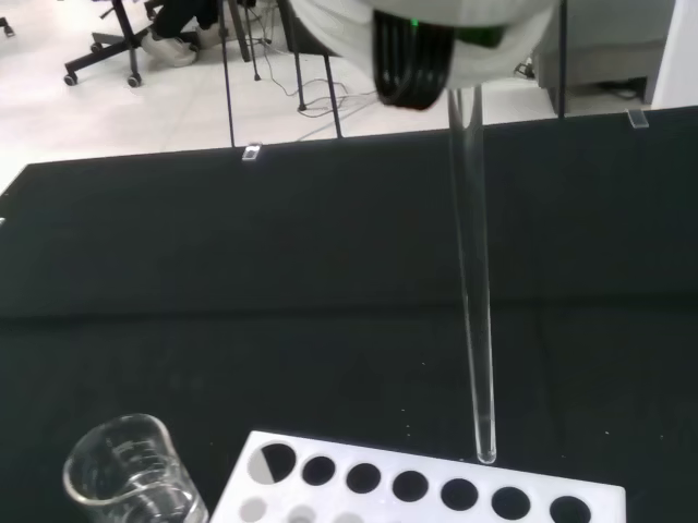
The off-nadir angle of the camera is 51°.
